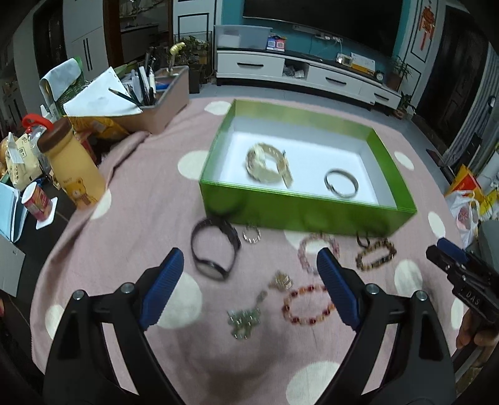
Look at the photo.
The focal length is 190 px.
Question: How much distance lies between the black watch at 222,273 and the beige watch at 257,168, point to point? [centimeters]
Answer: 15

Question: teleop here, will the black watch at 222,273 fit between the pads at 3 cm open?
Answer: no

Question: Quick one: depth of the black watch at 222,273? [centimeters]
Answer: 18

